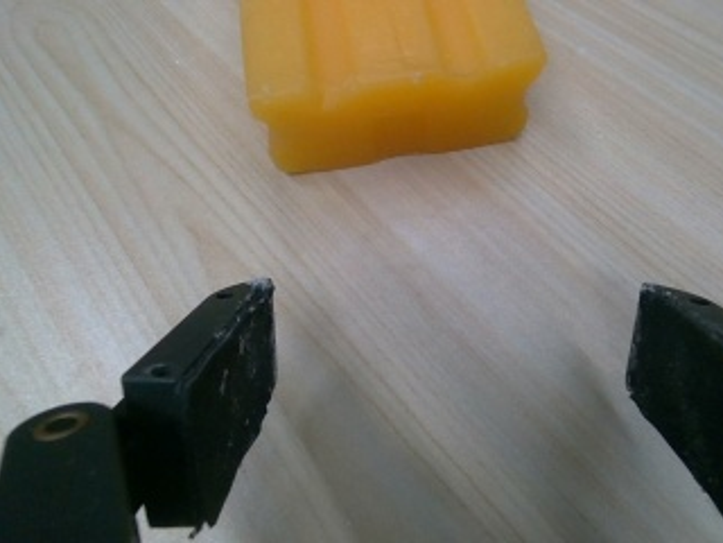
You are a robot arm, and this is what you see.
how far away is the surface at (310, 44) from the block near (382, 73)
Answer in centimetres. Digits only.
2.0
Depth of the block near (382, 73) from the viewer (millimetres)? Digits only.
114
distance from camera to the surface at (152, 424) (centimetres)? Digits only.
6.4
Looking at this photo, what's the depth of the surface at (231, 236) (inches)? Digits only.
5.3
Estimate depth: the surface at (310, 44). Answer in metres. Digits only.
0.120
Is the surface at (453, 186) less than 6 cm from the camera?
No
